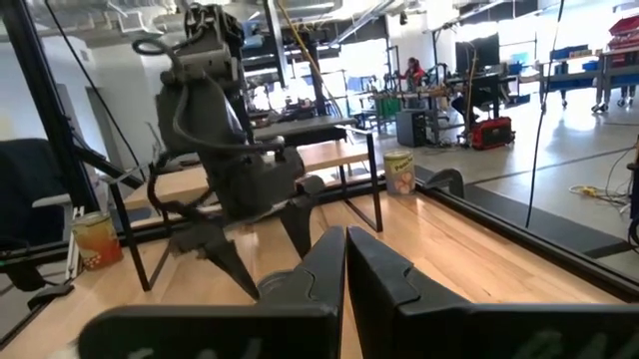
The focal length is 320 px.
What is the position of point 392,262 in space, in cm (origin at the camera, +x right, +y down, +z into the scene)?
(1.8, 1.9, 7.6)

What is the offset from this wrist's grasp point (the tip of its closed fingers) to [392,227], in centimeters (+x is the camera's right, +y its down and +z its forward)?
(12.9, 6.7, 49.0)

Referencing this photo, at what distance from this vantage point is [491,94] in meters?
4.357

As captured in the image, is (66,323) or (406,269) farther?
(66,323)

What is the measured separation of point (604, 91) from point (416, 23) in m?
3.079

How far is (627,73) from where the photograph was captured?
183.81 inches

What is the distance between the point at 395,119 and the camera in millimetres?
5244

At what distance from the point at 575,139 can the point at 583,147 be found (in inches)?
17.67

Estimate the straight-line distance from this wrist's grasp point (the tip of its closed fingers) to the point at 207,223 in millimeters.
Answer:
241

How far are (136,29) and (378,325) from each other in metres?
5.161

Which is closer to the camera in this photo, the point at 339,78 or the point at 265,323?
the point at 265,323

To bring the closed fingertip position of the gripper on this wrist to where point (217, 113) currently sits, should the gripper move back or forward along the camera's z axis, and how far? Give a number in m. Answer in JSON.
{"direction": "forward", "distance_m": 0.174}

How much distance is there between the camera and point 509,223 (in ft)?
1.666

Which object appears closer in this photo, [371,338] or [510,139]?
[371,338]

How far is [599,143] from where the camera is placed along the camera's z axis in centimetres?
378.5

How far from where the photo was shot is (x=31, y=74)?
60.9cm

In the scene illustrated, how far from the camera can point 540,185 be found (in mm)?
2903

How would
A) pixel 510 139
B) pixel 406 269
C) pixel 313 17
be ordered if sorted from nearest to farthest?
pixel 406 269
pixel 510 139
pixel 313 17

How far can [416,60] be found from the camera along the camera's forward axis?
4834 mm

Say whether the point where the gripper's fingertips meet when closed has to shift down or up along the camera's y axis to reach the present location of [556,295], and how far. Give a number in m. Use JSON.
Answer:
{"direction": "down", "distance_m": 0.110}

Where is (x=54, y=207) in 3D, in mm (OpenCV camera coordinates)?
(-1432, 142, 1745)

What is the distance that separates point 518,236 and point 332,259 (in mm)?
497

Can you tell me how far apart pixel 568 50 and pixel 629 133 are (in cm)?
168.8

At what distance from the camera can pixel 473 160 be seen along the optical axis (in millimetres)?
3995

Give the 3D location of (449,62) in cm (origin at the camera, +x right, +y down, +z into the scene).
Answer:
(201.6, -182.2, 489.8)

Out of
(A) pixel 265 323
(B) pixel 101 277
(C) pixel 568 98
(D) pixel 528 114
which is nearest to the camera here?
(A) pixel 265 323

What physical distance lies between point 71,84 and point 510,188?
553.1cm
